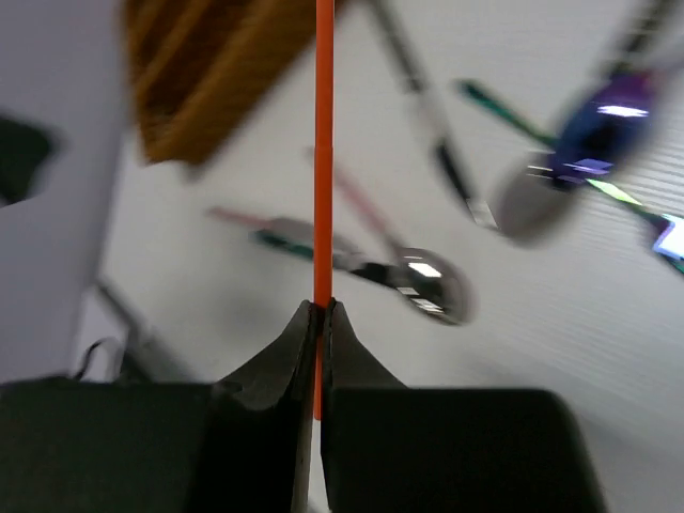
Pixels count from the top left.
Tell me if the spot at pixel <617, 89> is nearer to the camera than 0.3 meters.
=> yes
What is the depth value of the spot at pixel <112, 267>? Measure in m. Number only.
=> 0.692
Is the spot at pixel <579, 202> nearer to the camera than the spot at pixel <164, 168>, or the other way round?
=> spot at pixel <579, 202>
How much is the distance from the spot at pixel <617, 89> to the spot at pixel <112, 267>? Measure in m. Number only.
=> 0.717
